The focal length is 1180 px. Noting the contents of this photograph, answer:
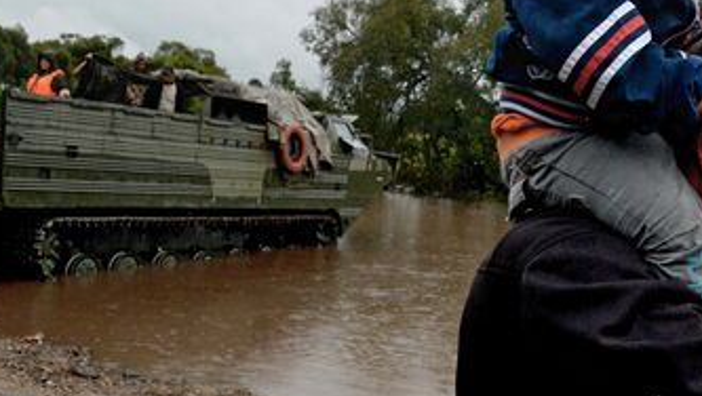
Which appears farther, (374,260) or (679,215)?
(374,260)

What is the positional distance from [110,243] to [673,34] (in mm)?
12990

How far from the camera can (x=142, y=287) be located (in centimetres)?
1322

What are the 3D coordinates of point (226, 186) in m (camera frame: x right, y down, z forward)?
(-1.69, -0.16, 16.05)

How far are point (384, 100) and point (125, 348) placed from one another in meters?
37.2

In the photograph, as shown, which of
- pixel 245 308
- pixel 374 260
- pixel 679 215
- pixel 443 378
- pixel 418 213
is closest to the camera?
pixel 679 215

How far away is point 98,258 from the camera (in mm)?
14089

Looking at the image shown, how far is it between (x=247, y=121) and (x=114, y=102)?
86.5 inches

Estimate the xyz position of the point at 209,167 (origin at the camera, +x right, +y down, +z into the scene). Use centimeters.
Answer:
(-187, -41, 1561)

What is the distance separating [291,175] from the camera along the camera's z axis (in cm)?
1769

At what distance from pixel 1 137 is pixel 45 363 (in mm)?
4538

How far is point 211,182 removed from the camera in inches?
618

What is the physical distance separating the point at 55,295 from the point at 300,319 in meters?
2.55

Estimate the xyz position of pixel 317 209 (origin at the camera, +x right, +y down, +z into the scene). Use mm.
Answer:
(-538, 184, 18816)

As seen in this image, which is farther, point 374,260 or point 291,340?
point 374,260

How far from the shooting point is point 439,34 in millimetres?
46767

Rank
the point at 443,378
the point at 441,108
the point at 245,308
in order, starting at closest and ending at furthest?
1. the point at 443,378
2. the point at 245,308
3. the point at 441,108

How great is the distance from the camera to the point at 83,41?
44454 mm

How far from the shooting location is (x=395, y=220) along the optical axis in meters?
28.6

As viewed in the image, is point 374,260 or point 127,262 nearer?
point 127,262

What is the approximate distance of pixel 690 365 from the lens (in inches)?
54.1

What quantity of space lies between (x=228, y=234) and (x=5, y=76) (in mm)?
34334

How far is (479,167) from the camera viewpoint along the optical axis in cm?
4241
